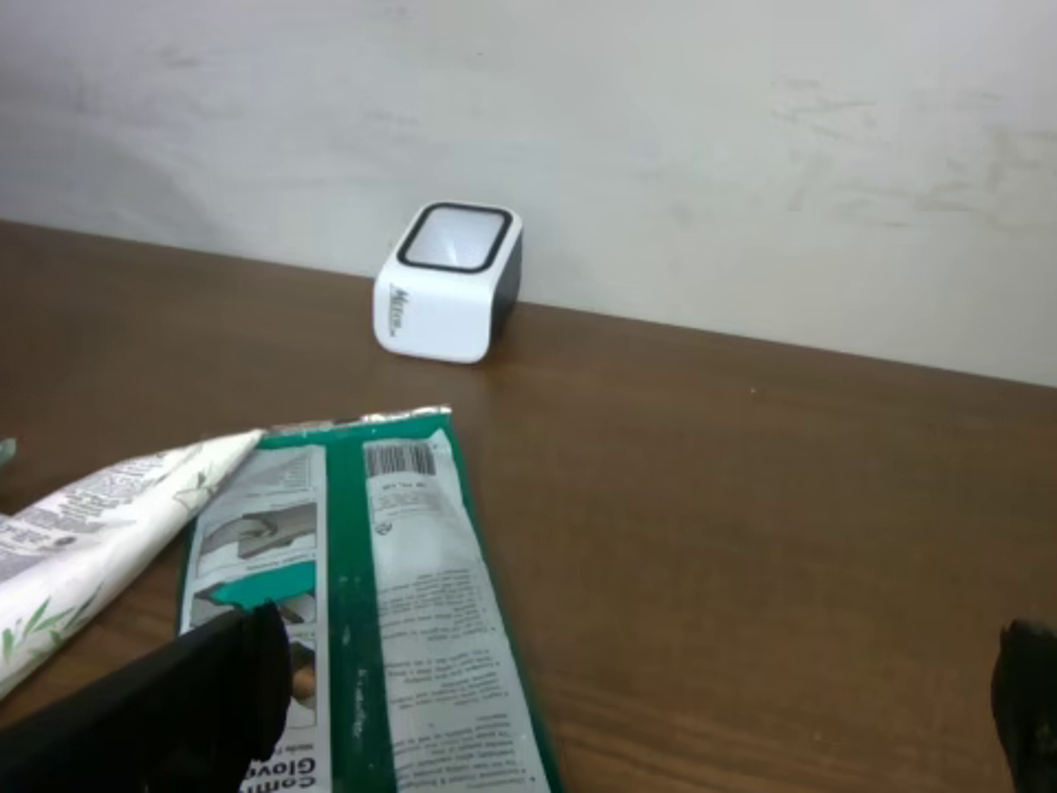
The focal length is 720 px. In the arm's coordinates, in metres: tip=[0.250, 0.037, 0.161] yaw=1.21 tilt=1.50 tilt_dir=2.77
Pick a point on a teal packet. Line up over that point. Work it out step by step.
Teal packet: pixel (333, 531)
Where the gripper would land: below the picture
Error right in the picture: about -0.130 m
Error up in the picture: about 0.203 m
Picture right, in the arm's axes = (cos(yaw), sin(yaw)) = (cos(1.21), sin(1.21)) = (0.353, 0.936)
Picture up, in the arm's axes = (-sin(yaw), cos(yaw)) = (-0.936, 0.353)
Move = error right * picture right + error up * picture up = -0.130 * (0.353, 0.936) + 0.203 * (-0.936, 0.353) = (-0.236, -0.050) m
New position = tip + move = (0.250, 0.037) + (-0.236, -0.050) = (0.014, -0.013) m
Distance to move = sqrt((-0.236)^2 + (-0.050)^2) = 0.241 m
Lined up before the move (within 0.02 m)? 0.241 >= 0.02, so no
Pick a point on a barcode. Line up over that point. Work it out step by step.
Barcode: pixel (393, 459)
Where the gripper would land: below the picture
Error right in the picture: about -0.119 m
Error up in the picture: about 0.267 m
Picture right, in the arm's axes = (cos(yaw), sin(yaw)) = (cos(1.21), sin(1.21)) = (0.353, 0.936)
Picture up, in the arm's axes = (-sin(yaw), cos(yaw)) = (-0.936, 0.353)
Move = error right * picture right + error up * picture up = -0.119 * (0.353, 0.936) + 0.267 * (-0.936, 0.353) = (-0.292, -0.017) m
New position = tip + move = (0.250, 0.037) + (-0.292, -0.017) = (-0.042, 0.020) m
Distance to move = sqrt((-0.292)^2 + (-0.017)^2) = 0.292 m
Lined up before the move (within 0.02 m)? 0.292 >= 0.02, so no
